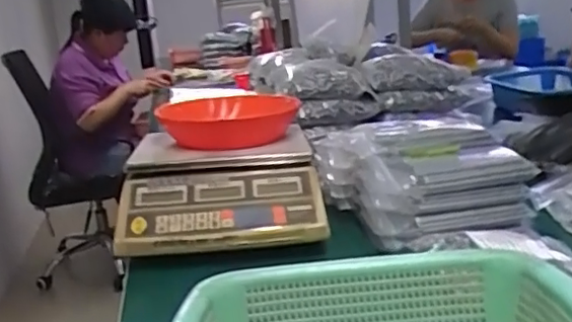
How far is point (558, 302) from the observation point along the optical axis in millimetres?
465

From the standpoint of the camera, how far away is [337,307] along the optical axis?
0.535m

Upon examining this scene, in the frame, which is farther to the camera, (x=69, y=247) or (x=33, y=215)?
(x=69, y=247)

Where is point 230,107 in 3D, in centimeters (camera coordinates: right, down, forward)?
(-7.9, -7.6, 86.9)

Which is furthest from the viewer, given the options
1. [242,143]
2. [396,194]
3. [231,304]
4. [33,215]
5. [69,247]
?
[69,247]

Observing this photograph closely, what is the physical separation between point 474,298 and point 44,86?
1909 millimetres

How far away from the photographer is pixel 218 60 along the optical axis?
8.791 ft

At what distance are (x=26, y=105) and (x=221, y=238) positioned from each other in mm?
1474

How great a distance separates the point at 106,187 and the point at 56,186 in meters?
0.186

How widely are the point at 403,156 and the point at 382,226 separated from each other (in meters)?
0.109

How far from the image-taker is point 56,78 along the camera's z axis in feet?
6.842

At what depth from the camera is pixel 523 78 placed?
1562 mm

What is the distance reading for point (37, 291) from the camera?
7.572ft

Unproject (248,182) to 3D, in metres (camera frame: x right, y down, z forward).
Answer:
(-0.047, 0.028, 0.779)

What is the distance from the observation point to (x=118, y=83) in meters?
2.088

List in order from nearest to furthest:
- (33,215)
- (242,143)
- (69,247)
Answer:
(242,143) → (33,215) → (69,247)

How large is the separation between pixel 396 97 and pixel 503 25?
1485 mm

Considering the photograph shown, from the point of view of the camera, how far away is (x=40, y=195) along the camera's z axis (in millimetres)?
2125

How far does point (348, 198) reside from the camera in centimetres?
84.2

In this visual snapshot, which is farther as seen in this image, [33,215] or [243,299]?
[33,215]

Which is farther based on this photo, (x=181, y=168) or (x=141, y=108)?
(x=141, y=108)

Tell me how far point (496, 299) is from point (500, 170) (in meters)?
0.246

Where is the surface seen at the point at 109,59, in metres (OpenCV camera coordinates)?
(-0.579, -0.333, 1.999)
